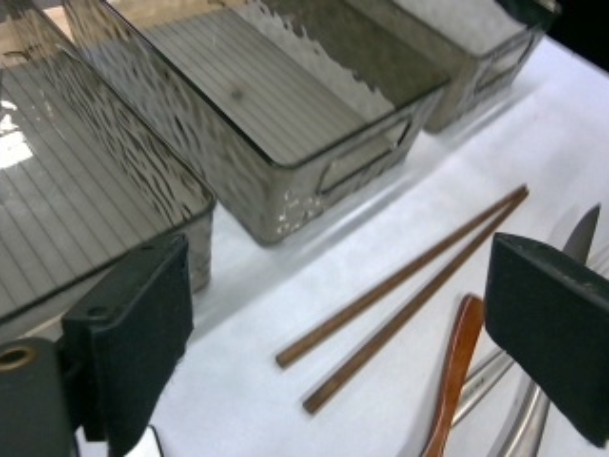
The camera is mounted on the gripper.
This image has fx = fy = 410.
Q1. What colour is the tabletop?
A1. The tabletop is white.

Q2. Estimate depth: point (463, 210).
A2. 313 millimetres.

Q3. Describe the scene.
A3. Three translucent, smoky grey bins with textured sides stand in a row on a white surface. In front of them lie two thin brown sticks like chopsticks, with a wooden-handled utensil and some metal cutlery to the right. Dark gripper fingers frame the view on the left and right.

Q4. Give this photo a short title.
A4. Utensils and bins on a table

